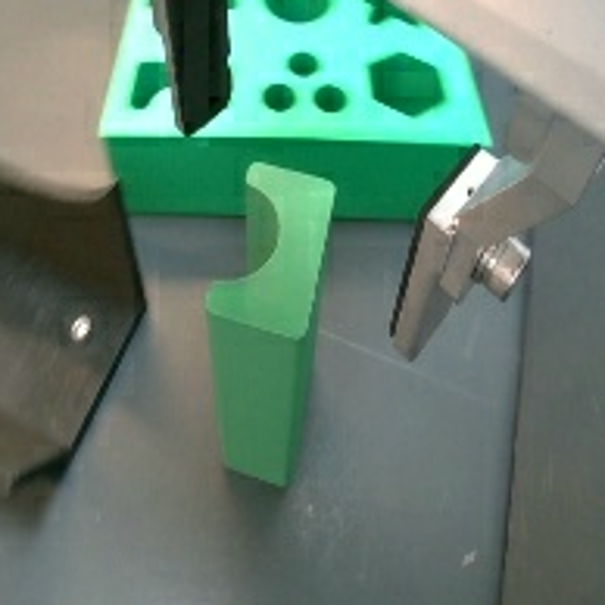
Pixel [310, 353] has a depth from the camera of 20.8 cm.
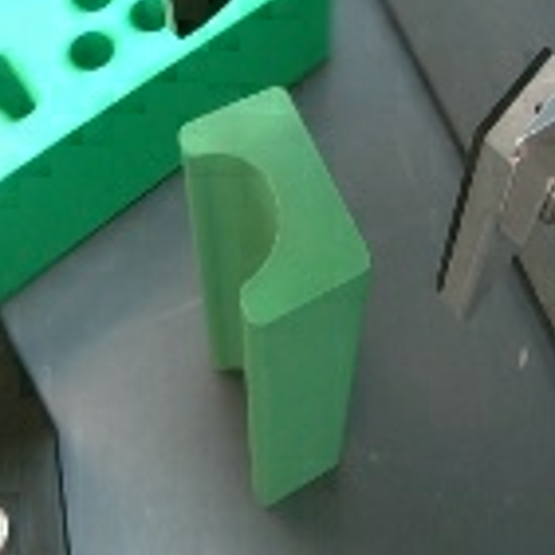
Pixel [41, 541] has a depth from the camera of 22.6 cm.
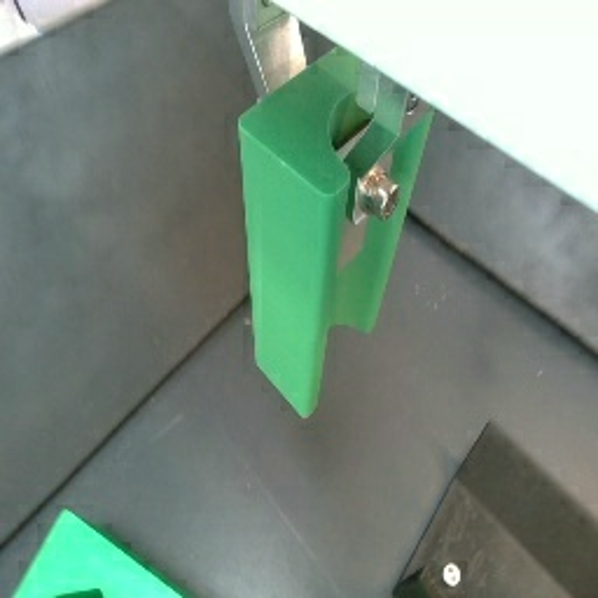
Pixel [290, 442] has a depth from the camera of 28.9 cm.
